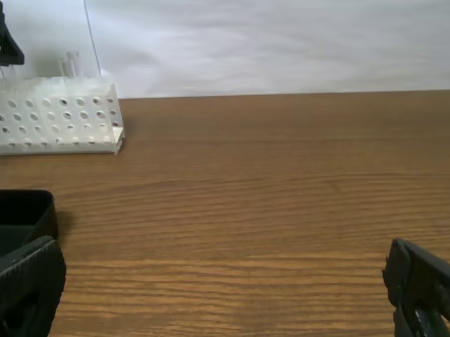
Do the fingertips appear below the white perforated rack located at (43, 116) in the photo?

Yes.

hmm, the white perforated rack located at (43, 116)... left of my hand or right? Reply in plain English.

Left for the white perforated rack.

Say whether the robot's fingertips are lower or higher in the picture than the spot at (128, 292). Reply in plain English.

The robot's fingertips are higher in the picture.

